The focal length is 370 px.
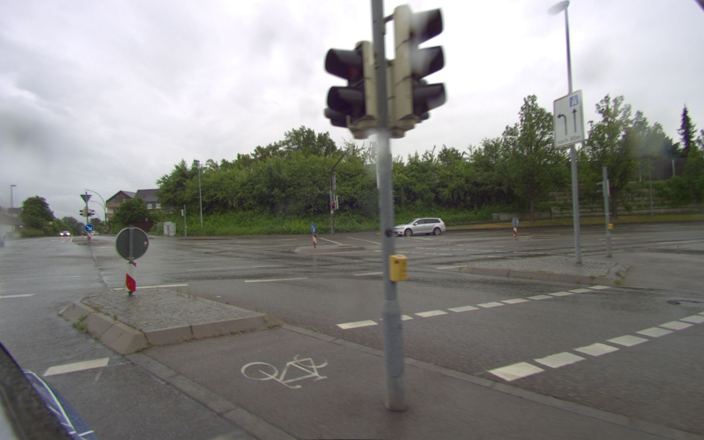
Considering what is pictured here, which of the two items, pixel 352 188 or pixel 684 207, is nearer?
pixel 352 188

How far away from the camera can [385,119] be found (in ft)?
9.14

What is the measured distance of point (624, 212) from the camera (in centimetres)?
4333

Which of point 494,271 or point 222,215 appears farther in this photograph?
point 222,215

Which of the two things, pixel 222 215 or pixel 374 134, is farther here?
pixel 222 215

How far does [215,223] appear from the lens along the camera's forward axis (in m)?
41.1

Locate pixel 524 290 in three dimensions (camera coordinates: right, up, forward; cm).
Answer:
(1097, -430, 2249)

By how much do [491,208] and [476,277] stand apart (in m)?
33.0

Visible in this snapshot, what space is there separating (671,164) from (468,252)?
47.4 m

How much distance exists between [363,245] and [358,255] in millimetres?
4817

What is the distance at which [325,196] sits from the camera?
129ft

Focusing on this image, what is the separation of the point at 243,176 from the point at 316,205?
10.5 metres

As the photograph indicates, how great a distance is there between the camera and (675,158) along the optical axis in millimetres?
46307

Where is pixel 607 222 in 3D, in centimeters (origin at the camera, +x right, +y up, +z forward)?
(2708, -36, 3802)

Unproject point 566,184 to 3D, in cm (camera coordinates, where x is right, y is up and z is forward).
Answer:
(2564, 383, 4270)

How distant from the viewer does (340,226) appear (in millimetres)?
36614

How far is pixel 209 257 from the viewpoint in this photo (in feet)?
53.6

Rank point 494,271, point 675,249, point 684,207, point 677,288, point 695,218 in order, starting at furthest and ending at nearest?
point 684,207, point 695,218, point 675,249, point 494,271, point 677,288

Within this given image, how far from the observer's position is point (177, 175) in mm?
48543

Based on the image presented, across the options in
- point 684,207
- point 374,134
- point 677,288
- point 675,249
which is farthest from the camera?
point 684,207

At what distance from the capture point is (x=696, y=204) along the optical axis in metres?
45.1

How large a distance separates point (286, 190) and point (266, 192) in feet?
7.15

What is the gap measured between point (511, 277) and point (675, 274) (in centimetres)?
391
